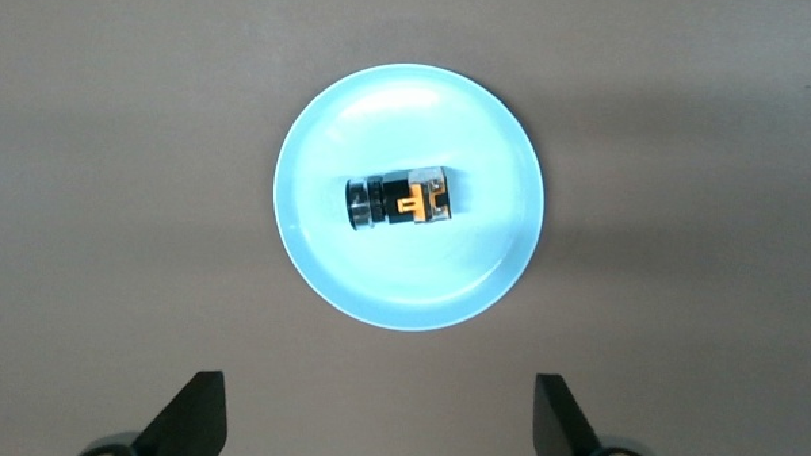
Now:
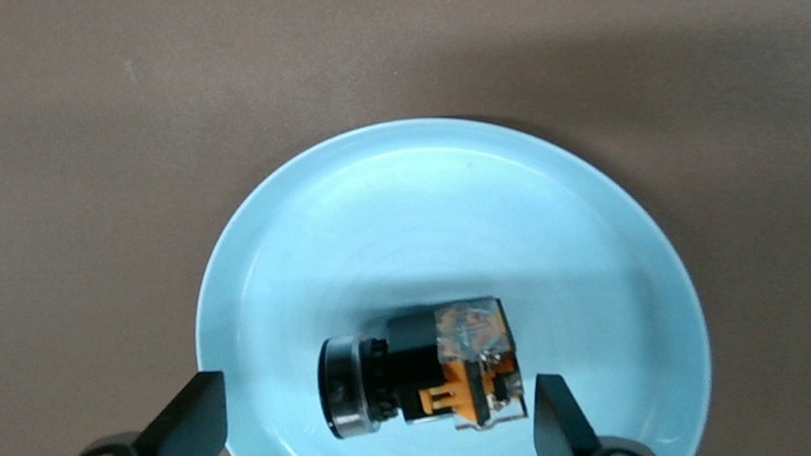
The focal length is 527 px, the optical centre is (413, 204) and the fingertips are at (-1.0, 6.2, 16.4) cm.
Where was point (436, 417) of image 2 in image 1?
[405, 218]
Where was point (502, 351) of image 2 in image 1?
[440, 181]
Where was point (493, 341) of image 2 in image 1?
[436, 177]
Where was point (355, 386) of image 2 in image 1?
[365, 197]
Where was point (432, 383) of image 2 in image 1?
[404, 196]
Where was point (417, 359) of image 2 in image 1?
[397, 185]
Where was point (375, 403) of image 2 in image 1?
[374, 207]
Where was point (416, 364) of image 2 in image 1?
[396, 187]
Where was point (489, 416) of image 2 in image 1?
[431, 216]
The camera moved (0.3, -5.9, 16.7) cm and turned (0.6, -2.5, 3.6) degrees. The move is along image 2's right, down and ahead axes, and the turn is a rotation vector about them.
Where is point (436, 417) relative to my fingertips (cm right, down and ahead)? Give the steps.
Same point in image 1: (405, 218)
Lens distortion: small
Corrected for the turn = (405, 218) rotated by (-0.6, 2.5, -3.6) degrees = (429, 223)
Disparity in y = 223 - 417 = -194 px
Pixels from centre = 223 - 204 = 19 px
Depth = (focal length * move down - pixels from centre * move ahead) / disparity = (527 * (-5.9) - 19 * 16.7) / (-194) = (-3109.3 - 317.3) / (-194) = -3426.6 / (-194) = 17.7 cm
Right of the camera = (x - centre x) * depth / focal length = (436 - 413) * 17.7 / 527 = 0.8 cm
Down from the camera = (y - centre y) * depth / focal length = (417 - 204) * 17.7 / 527 = 7.2 cm
Offset = (right, down, depth) - fingertips = (0.8, 7.2, 17.7) - (-1.0, 6.2, 16.4) = (1.8, 1.0, 1.3) cm
Between the fingers? maybe
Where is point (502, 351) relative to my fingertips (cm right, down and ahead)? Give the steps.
Same point in image 1: (440, 181)
Lens distortion: small
Corrected for the turn = (440, 181) rotated by (-0.6, 2.5, -3.6) degrees = (462, 184)
Disparity in y = 184 - 351 = -167 px
Pixels from centre = 184 - 204 = -20 px
Depth = (focal length * move down - pixels from centre * move ahead) / disparity = (527 * (-5.9) - (-20) * 16.7) / (-167) = (-3109.3 - (-334)) / (-167) = -2775.3 / (-167) = 16.6 cm
Right of the camera = (x - centre x) * depth / focal length = (502 - 413) * 16.6 / 527 = 2.8 cm
Down from the camera = (y - centre y) * depth / focal length = (351 - 204) * 16.6 / 527 = 4.6 cm
Offset = (right, down, depth) - fingertips = (2.8, 4.6, 16.6) - (-1.0, 6.2, 16.4) = (3.8, -1.6, 0.2) cm
Between the fingers? maybe
